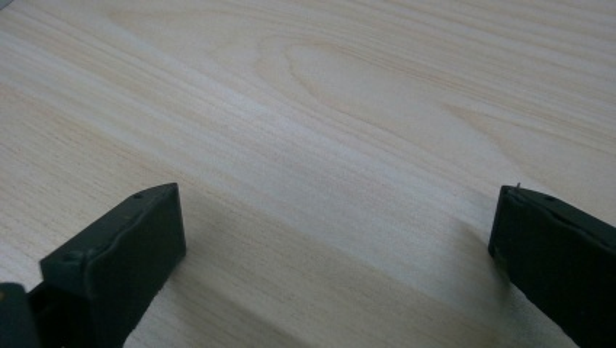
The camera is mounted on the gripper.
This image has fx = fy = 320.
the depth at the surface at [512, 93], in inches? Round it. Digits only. 5
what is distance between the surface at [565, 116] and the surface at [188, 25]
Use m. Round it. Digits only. 0.17
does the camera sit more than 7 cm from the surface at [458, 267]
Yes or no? yes
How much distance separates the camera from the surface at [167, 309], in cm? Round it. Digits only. 9
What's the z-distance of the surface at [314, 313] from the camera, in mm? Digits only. 90
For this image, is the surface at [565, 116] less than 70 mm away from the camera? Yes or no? no
